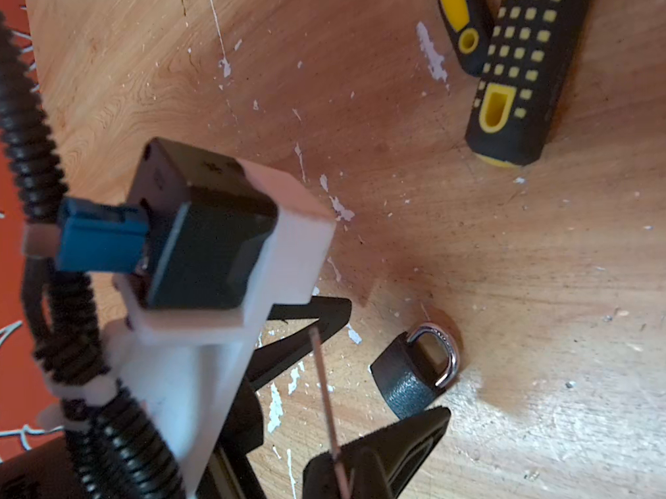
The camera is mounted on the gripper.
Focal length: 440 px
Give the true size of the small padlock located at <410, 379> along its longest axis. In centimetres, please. 4.5 centimetres
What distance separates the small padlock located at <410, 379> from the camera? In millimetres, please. 206 millimetres
